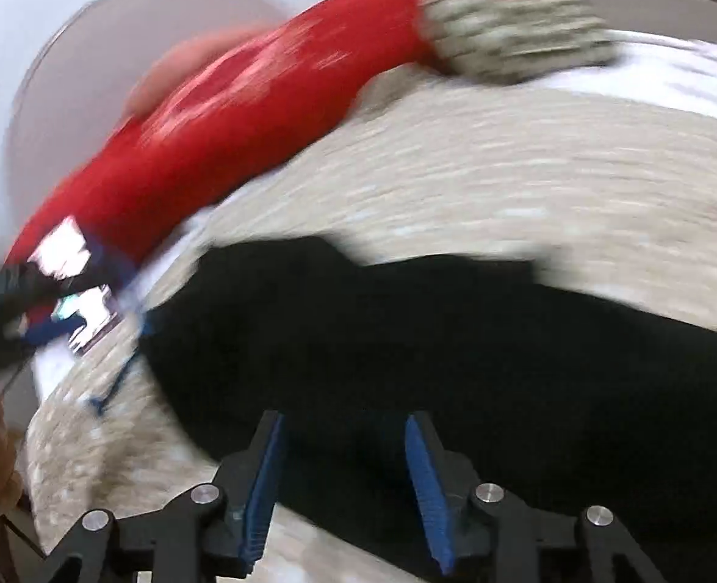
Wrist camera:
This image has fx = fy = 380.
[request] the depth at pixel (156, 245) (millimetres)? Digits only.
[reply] 467
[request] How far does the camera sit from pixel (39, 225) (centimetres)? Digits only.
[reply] 38.1
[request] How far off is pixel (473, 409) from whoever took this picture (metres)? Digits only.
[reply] 0.157
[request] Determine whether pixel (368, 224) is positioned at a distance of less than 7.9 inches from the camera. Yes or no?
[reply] no
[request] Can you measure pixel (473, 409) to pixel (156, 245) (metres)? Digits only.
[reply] 0.469
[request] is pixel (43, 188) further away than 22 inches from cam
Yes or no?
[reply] yes
